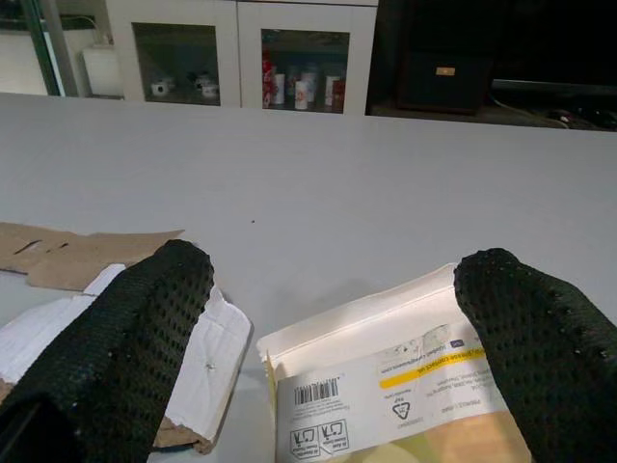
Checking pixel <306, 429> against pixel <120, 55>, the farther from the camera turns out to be pixel <120, 55>.
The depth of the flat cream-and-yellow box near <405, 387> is 12.4 centimeters.
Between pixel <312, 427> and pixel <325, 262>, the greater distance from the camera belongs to pixel <325, 262>.
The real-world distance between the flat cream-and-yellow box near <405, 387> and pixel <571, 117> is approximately 127.5 centimeters.
